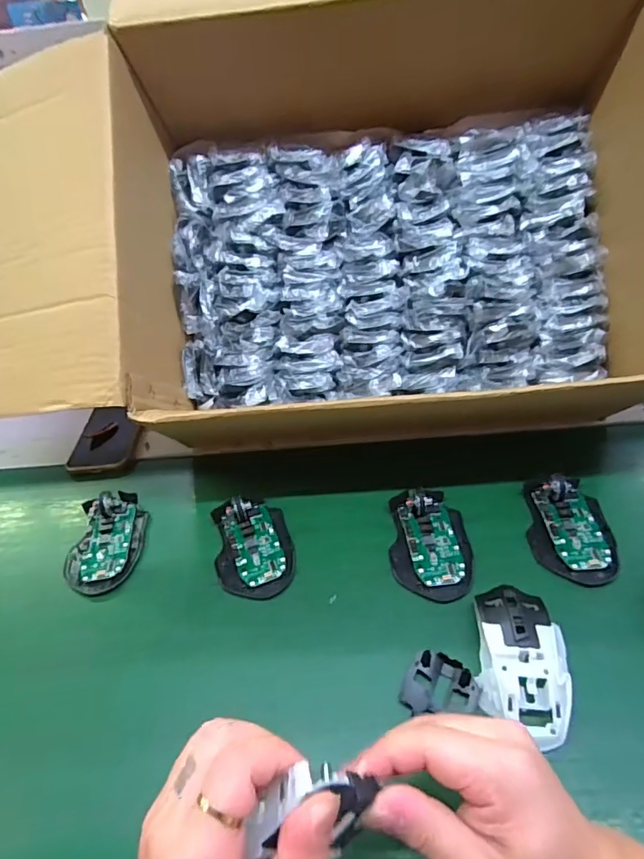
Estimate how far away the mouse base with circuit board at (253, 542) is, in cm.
48.2
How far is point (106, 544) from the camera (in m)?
0.490
